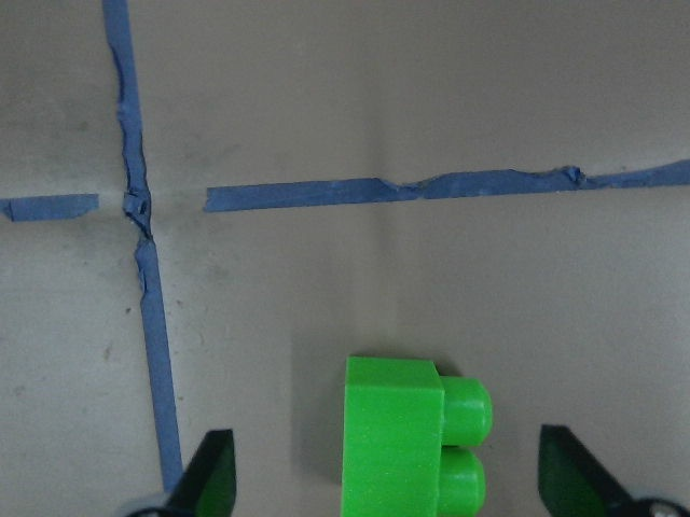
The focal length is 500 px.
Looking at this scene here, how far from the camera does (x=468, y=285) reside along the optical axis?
211mm

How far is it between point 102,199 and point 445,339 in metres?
0.16

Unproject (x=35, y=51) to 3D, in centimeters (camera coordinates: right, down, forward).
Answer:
(-12.7, -8.4, 20.2)

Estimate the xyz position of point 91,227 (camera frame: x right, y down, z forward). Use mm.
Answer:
(-109, -13, 213)

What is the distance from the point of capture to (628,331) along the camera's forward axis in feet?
0.70

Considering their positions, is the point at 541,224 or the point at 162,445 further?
the point at 162,445

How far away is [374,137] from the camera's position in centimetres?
20.3

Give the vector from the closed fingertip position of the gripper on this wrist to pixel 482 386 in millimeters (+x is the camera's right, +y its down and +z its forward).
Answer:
(43, -6, 42)

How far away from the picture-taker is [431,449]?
0.624 feet

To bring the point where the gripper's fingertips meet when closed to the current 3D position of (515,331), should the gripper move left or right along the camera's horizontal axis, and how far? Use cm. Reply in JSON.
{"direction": "right", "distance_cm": 6.0}

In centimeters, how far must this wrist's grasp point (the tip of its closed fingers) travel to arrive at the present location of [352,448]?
3.5

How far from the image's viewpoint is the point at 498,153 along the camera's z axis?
202mm

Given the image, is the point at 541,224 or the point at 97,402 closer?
the point at 541,224

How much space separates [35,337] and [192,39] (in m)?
0.15

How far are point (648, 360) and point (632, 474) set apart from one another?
0.176 feet

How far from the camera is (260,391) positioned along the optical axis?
0.731ft

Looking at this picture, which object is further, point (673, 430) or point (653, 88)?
point (673, 430)

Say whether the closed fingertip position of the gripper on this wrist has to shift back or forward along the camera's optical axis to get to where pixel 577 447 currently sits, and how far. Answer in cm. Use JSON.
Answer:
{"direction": "back", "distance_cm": 3.1}

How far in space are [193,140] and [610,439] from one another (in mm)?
221

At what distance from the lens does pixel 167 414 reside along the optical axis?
226mm

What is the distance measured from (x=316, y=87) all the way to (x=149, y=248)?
9.7cm

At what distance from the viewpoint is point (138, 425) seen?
0.23 metres

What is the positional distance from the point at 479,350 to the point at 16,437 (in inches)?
8.47

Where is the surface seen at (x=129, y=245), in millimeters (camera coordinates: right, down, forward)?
(-93, -6, 214)

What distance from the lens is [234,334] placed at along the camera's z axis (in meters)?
0.22
